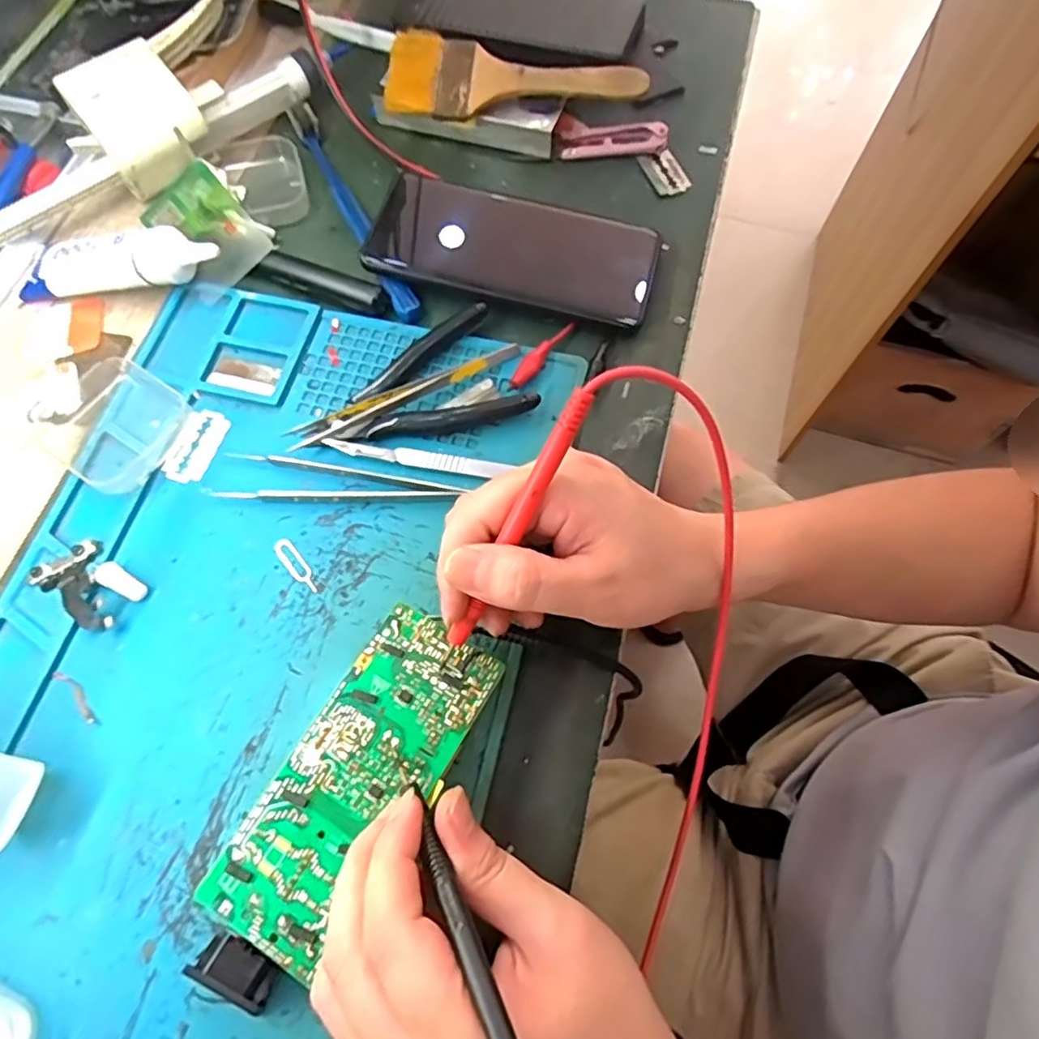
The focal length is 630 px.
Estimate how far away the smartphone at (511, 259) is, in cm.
37.0
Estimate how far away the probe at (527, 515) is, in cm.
24.3
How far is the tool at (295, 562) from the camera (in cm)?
31.0
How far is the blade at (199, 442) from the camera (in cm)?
33.7
